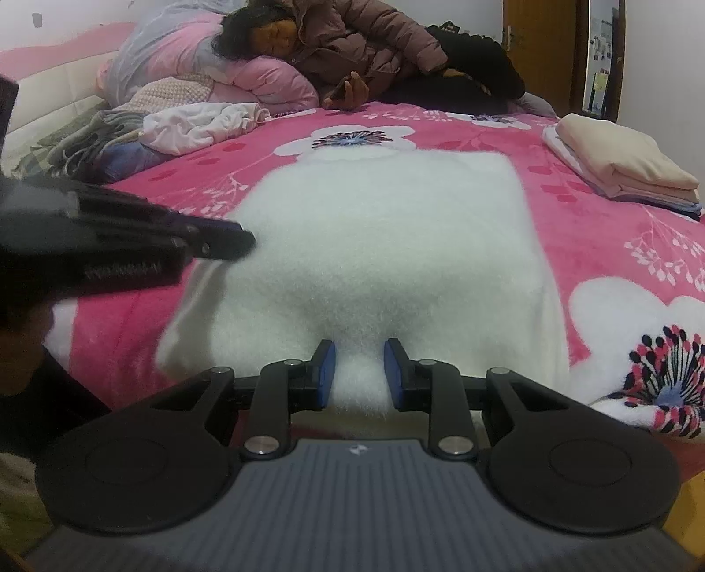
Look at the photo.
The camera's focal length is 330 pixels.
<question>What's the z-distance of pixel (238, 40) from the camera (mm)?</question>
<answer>706 millimetres</answer>
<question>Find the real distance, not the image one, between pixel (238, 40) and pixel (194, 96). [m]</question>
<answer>0.203 metres</answer>
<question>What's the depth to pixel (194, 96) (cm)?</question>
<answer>76.1 centimetres</answer>
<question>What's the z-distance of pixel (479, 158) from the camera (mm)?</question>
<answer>239 millimetres</answer>
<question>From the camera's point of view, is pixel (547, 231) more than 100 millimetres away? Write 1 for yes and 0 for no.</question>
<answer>1</answer>
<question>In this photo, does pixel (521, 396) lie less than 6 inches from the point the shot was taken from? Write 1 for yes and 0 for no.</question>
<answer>1</answer>
